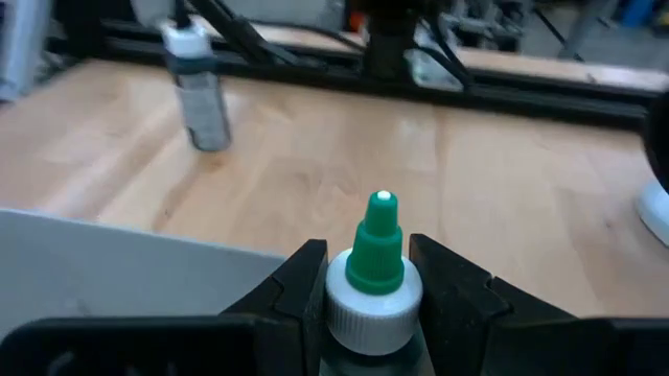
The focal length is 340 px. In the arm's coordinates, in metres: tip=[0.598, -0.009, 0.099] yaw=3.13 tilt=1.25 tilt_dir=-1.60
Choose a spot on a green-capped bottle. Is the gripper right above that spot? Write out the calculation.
Green-capped bottle: at (375, 274)
Where the gripper would land: (348, 371)
Offset right in the picture ≈ -0.003 m
Offset up in the picture ≈ -0.022 m (measured parallel to the ground, though from here the point appears above the landing spot)
Picture right, in the arm's axes = (cos(yaw), sin(yaw)) = (cos(3.13), sin(3.13)) = (-1.000, 0.012)
Picture up, in the arm's axes = (-sin(yaw), cos(yaw)) = (-0.012, -1.000)
Move = offset right × picture right + offset up × picture up = -0.003 × (-1.000, 0.012) + (-0.022) × (-0.012, -1.000) = (0.003, 0.022) m
Goal = tip + move = (0.598, -0.009) + (0.003, 0.022) = (0.601, 0.013) m
Length of the move = √(0.003² + 0.022²) = 0.022 m
Lined up (within 0.02 m)? 0.022 ≥ 0.02, so no
